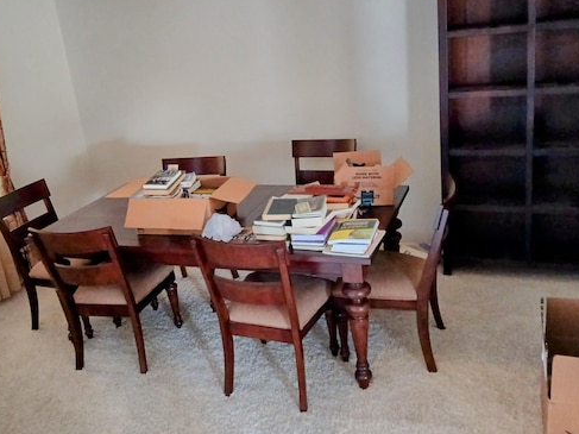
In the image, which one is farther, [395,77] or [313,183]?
[395,77]

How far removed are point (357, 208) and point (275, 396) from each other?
0.87 metres

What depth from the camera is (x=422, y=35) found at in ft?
11.0

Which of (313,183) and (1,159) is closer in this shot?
(313,183)

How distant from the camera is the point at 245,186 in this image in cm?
277

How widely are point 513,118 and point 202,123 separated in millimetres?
2006

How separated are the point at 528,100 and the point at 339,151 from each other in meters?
0.99

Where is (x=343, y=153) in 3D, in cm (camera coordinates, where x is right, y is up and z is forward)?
(27, 32, 297)

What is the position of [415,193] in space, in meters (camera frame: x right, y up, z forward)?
(0.78, 0.15, 3.67)

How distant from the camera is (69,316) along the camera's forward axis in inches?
105

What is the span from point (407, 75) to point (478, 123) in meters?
0.50

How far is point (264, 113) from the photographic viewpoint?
12.7 feet

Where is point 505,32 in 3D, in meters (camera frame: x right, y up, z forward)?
(1.07, 0.91, 2.91)

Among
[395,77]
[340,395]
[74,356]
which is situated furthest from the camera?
[395,77]

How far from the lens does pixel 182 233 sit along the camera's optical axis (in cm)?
256

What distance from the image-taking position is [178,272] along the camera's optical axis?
3.70 m

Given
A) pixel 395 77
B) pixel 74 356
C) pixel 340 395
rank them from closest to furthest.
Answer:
pixel 340 395 < pixel 74 356 < pixel 395 77

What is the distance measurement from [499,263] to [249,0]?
7.16 ft

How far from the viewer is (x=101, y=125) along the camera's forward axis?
171 inches

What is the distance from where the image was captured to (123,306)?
104 inches

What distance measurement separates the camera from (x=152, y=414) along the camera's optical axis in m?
2.42

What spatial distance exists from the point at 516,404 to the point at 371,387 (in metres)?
0.55

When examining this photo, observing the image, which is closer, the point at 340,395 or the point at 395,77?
the point at 340,395
